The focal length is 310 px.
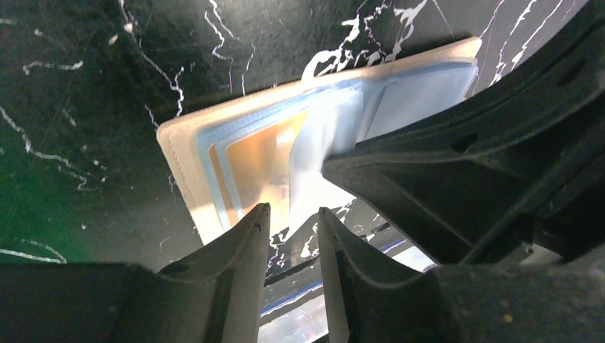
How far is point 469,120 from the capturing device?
0.360 feet

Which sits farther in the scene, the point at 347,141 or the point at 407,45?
the point at 347,141

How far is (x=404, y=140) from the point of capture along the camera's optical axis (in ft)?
0.428

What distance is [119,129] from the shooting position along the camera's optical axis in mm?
103

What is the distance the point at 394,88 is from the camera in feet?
0.480

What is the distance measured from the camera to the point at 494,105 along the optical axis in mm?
104

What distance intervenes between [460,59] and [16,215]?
20.4 cm

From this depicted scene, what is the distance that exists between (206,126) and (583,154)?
114 mm

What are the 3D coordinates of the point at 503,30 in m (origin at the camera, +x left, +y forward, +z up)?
(-0.110, 0.162, 0.076)

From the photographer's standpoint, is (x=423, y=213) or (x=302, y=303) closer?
(x=423, y=213)

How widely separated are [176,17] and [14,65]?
0.042m

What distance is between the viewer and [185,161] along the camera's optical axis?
12.4cm

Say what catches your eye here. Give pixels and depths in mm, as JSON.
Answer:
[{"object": "orange-tan card", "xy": [264, 161], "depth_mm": 144}]

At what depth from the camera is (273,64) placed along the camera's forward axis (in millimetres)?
112

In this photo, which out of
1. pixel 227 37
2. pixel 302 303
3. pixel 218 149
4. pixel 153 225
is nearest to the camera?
pixel 227 37

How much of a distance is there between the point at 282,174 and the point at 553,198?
108 millimetres

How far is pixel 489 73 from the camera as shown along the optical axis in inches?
7.47

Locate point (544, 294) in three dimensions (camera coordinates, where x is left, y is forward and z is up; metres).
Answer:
(-0.026, 0.032, -0.012)
